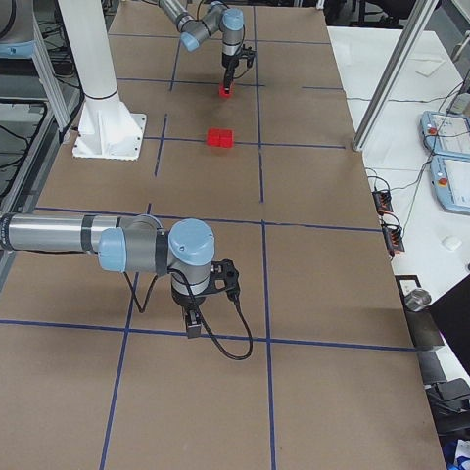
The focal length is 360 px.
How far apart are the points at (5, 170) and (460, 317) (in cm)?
249.2
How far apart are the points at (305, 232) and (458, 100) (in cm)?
116.7
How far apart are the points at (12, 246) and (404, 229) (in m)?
1.27
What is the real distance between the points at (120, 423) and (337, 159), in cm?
118.3
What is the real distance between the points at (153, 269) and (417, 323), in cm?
88.9
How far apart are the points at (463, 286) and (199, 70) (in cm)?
142.6
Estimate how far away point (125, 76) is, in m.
1.74
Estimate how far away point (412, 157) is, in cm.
158.0
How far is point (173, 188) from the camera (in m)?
1.34
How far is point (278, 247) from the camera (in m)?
1.19
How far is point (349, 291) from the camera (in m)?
1.09
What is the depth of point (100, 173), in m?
1.37
